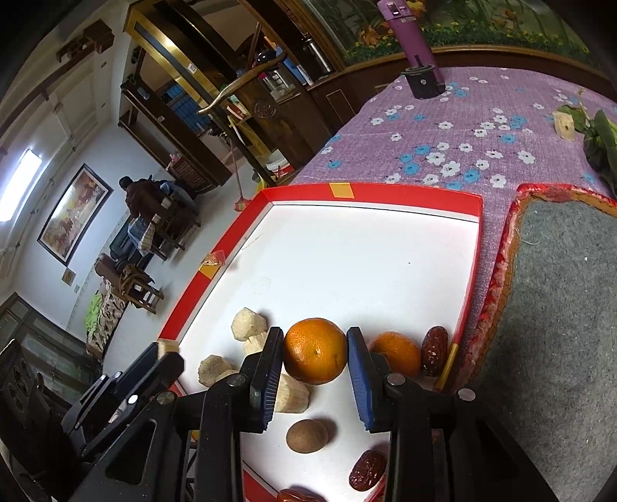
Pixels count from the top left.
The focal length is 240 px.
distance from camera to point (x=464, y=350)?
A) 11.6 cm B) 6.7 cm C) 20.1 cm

A

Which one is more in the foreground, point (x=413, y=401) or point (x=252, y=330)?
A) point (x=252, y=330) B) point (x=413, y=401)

B

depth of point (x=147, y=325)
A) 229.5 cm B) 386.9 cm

A

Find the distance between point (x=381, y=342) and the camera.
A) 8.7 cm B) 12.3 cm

B

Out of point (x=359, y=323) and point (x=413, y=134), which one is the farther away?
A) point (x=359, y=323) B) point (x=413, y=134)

B

